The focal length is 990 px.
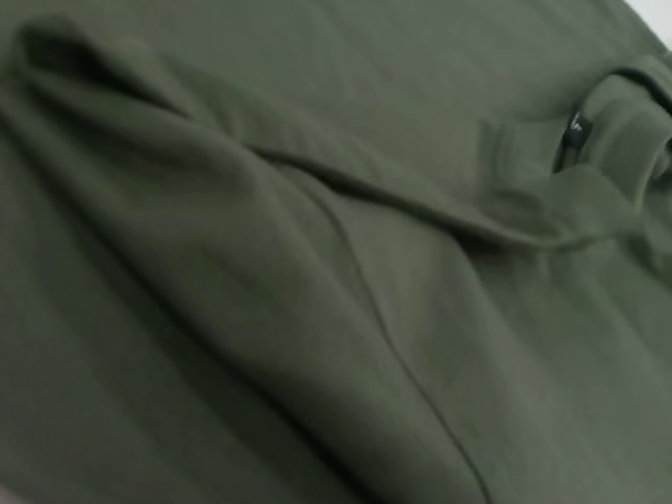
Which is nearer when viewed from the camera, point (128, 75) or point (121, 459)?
point (121, 459)

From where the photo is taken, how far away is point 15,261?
0.237 m

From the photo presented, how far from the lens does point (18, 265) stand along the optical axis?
23.7cm

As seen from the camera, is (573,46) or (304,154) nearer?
(304,154)

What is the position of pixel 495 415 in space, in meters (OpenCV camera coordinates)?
(0.049, 0.050, 0.307)

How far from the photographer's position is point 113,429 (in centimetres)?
22.8

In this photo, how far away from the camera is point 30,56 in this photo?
0.277m

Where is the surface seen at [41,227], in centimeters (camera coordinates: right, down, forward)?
(-7.2, -0.6, 24.7)

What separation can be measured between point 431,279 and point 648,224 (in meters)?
0.168

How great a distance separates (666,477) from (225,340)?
184 mm

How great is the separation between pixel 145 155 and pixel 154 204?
1.7 cm

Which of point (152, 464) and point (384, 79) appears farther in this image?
point (384, 79)

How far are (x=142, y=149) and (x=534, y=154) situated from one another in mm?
205

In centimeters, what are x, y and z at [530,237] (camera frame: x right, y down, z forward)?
(7.5, -0.6, 38.1)

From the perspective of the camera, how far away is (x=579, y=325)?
1.237 ft

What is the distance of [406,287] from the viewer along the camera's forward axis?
12.59 inches

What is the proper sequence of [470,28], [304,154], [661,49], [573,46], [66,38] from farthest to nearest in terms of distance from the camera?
[661,49] → [573,46] → [470,28] → [304,154] → [66,38]

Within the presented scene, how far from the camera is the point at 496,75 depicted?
45.2 centimetres

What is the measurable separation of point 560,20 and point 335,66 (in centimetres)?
21.0

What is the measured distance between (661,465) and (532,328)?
0.066 metres

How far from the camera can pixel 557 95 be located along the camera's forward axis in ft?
1.567

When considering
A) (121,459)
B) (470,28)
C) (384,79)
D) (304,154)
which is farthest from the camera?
(470,28)

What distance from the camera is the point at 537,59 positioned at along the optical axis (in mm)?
488
